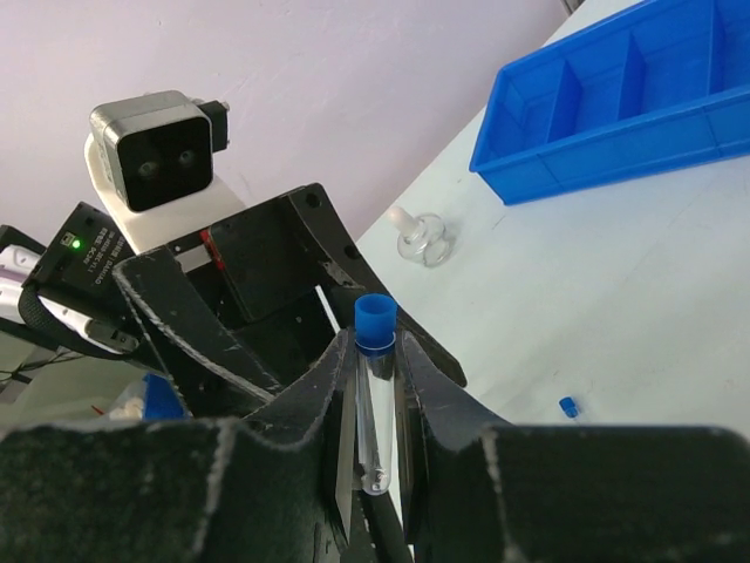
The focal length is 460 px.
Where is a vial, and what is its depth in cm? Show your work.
Location: (425, 243)
Opposite edges: (413, 261), (422, 215)
Size in pixels = sqrt((422 - 413)**2 + (261 - 215)**2) = 47 px
Actual size ~ 6.7 cm
Depth = focal length * actual size / size in pixels = 460 * 6.7 / 47 = 65.6 cm
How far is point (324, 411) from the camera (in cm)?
8.0
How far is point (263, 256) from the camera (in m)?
0.22
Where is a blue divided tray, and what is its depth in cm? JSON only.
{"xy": [641, 94], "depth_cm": 55.4}
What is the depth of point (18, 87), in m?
0.62
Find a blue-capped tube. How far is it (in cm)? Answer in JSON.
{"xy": [376, 310], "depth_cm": 13.9}
